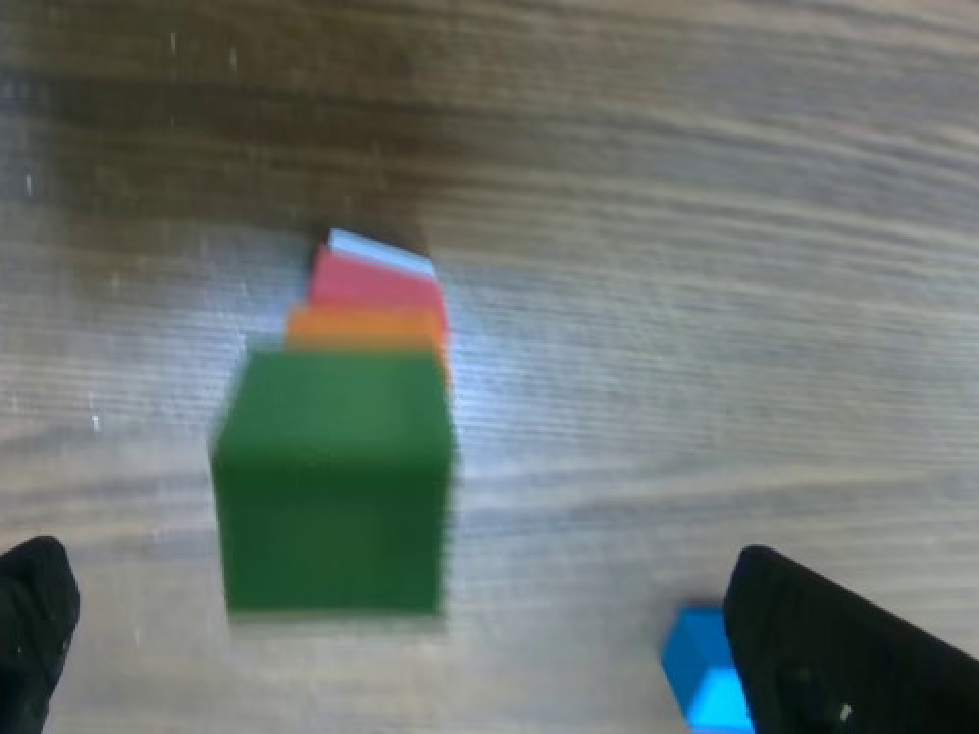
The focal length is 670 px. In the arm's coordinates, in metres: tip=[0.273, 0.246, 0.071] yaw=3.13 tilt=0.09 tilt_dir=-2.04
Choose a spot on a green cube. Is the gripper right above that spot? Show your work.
Green cube: pixel (335, 480)
Where the gripper would land: (390, 357)
Gap right in the picture ≈ -0.007 m
Gap up in the picture ≈ 0.027 m (measured in the arm's xy plane; from this camera angle, the point appears below the landing spot)
Picture right, in the arm's axes = (cos(yaw), sin(yaw)) = (cos(3.13), sin(3.13)) = (-1.000, 0.012)
Picture up, in the arm's axes = (-sin(yaw), cos(yaw)) = (-0.012, -1.000)
Move = gap right × picture right + gap up × picture up = -0.007 × (-1.000, 0.012) + 0.027 × (-0.012, -1.000) = (0.007, -0.027) m
Target = tip + move = (0.273, 0.246) + (0.007, -0.027) = (0.280, 0.219) m
Length of the move = √(0.007² + (-0.027)²) = 0.028 m
Lined up (within 0.02 m)? 0.028 ≥ 0.02, so no
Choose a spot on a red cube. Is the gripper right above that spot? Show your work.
Red cube: pixel (376, 270)
Where the gripper would land: (390, 357)
Gap right in the picture ≈ -0.003 m
Gap up in the picture ≈ 0.028 m
Picture right, in the arm's axes = (cos(yaw), sin(yaw)) = (cos(3.13), sin(3.13)) = (-1.000, 0.012)
Picture up, in the arm's axes = (-sin(yaw), cos(yaw)) = (-0.012, -1.000)
Move = gap right × picture right + gap up × picture up = -0.003 × (-1.000, 0.012) + 0.028 × (-0.012, -1.000) = (0.003, -0.028) m
Target = tip + move = (0.273, 0.246) + (0.003, -0.028) = (0.276, 0.218) m
Length of the move = √(0.003² + (-0.028)²) = 0.028 m
Lined up (within 0.02 m)? 0.028 ≥ 0.02, so no
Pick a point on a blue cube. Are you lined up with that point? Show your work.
Blue cube: pixel (704, 667)
Where the gripper would land: (390, 357)
Gap right in the picture ≈ 0.099 m
Gap up in the picture ≈ -0.098 m
Picture right, in the arm's axes = (cos(yaw), sin(yaw)) = (cos(3.13), sin(3.13)) = (-1.000, 0.012)
Picture up, in the arm's axes = (-sin(yaw), cos(yaw)) = (-0.012, -1.000)
Move = gap right × picture right + gap up × picture up = 0.099 × (-1.000, 0.012) + (-0.098) × (-0.012, -1.000) = (-0.098, 0.099) m
Target = tip + move = (0.273, 0.246) + (-0.098, 0.099) = (0.175, 0.345) m
Length of the move = √((-0.098)² + 0.099²) = 0.139 m
Lined up (within 0.02 m)? 0.139 ≥ 0.02, so no
